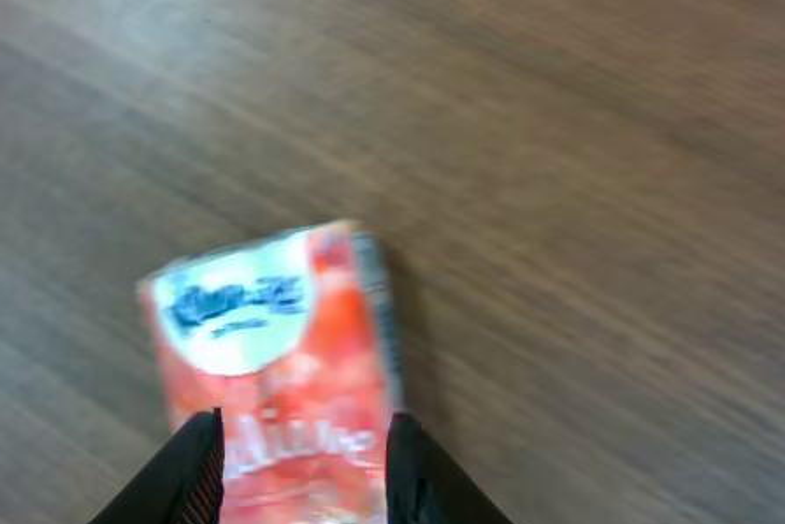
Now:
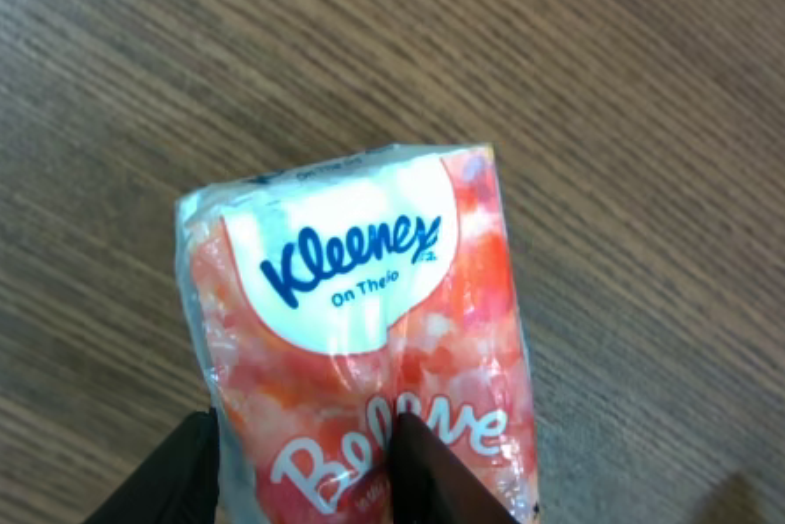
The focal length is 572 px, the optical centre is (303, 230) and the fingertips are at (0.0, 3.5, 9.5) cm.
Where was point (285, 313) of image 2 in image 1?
[182, 343]
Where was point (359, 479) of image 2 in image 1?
[244, 477]
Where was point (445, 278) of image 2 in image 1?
[305, 322]
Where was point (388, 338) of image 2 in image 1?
[262, 367]
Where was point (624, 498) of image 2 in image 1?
out of view
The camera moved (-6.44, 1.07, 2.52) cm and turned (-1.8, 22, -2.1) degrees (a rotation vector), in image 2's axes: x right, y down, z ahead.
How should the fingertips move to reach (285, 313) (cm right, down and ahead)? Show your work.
Same point in image 1: (182, 343)
Lens distortion: small
Corrected for the turn = (182, 343) rotated by (1.8, -22, 2.1) degrees = (-85, 333)
Parallax in x = -85 - 285 = -370 px
Pixels from centre = -85 - 303 = -388 px
Depth = (focal length · move right - pixels from centre · move ahead) / parallax = (572 · (-6.44) - (-388) · 2.52) / (-370) = (-3683.68 - (-977.76)) / (-370) = -2705.92 / (-370) = 7.3 cm
Right of the camera = (x - centre x) · depth / focal length = (285 - 303) · 7.3 / 572 = -0.2 cm
Down from the camera = (y - centre y) · depth / focal length = (313 - 230) · 7.3 / 572 = 1.1 cm
From the fingertips = (right, down, depth) - fingertips = (-0.2, 1.1, 7.3) - (0.0, 3.5, 9.5) = (-0.2, -2.4, -2.2) cm
Is that point where the fingertips would close? no
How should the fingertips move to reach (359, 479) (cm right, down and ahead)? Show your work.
Same point in image 1: (244, 477)
Lens distortion: small
Corrected for the turn = (244, 477) rotated by (1.8, -22, 2.1) degrees = (-7, 479)
Parallax in x = -7 - 359 = -366 px
Pixels from centre = -7 - 303 = -310 px
Depth = (focal length · move right - pixels from centre · move ahead) / parallax = (572 · (-6.44) - (-310) · 2.52) / (-366) = (-3683.68 - (-781.2)) / (-366) = -2902.48 / (-366) = 7.9 cm
Right of the camera = (x - centre x) · depth / focal length = (359 - 303) · 7.9 / 572 = 0.8 cm
Down from the camera = (y - centre y) · depth / focal length = (479 - 230) · 7.9 / 572 = 3.4 cm
From the fingertips = (right, down, depth) - fingertips = (0.8, 3.4, 7.9) - (0.0, 3.5, 9.5) = (0.8, -0.1, -1.6) cm
Is that point where the fingertips would close? yes
